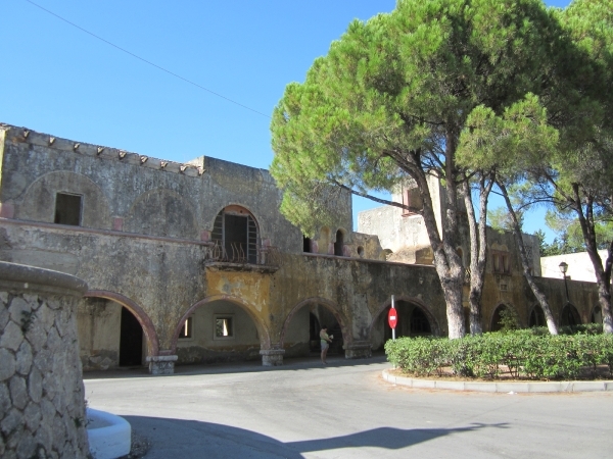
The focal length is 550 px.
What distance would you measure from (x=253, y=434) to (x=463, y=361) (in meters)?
6.46

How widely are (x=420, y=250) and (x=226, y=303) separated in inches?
409

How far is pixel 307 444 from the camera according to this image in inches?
266

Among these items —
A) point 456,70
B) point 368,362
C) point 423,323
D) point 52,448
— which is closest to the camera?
point 52,448

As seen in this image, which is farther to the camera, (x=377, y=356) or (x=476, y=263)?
(x=377, y=356)

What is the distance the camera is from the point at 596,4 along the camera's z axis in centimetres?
1733

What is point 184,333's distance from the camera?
20.6 meters

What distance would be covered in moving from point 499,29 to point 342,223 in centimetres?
1178

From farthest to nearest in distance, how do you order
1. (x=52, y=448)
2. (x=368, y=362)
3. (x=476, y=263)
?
1. (x=368, y=362)
2. (x=476, y=263)
3. (x=52, y=448)

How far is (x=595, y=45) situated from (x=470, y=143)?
5.23m

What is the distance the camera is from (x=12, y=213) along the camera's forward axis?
15180 mm

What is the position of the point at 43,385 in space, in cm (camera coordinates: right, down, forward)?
(-211, 125, 442)

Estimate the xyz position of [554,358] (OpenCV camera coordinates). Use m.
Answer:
(5.14, 2.68, 11.42)

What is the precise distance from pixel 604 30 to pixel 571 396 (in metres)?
10.1

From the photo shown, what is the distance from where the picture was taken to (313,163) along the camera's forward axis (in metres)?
14.0

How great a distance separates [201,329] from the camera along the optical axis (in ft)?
69.3

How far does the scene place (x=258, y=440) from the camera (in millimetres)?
6992

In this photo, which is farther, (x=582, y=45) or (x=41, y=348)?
(x=582, y=45)

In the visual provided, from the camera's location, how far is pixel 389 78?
13430 millimetres

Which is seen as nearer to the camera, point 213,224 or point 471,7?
point 471,7

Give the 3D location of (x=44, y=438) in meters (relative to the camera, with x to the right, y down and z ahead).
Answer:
(-2.05, 1.64, 4.32)

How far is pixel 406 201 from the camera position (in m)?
28.5

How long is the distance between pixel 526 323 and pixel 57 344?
1201 inches
